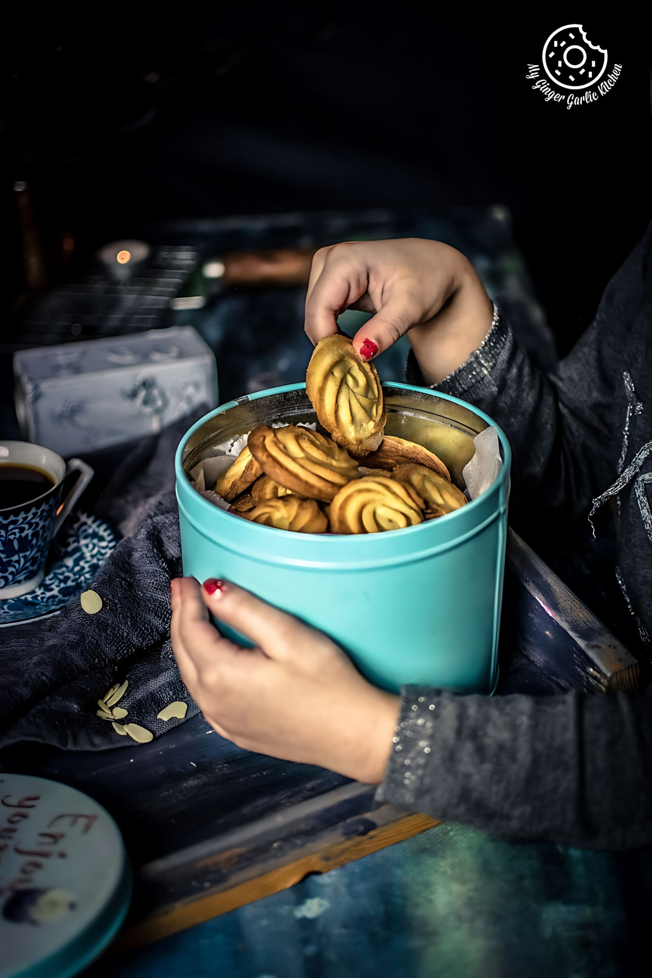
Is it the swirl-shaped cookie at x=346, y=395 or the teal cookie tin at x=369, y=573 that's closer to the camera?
The teal cookie tin is nearer the lens.
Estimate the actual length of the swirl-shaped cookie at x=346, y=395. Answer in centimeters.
Best guess, 6.6cm.
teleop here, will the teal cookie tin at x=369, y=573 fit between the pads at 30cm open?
yes
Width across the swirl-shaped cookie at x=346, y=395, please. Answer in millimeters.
I'd estimate 38mm.
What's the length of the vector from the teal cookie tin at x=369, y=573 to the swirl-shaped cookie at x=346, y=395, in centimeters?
Somewhere around 13.0cm.
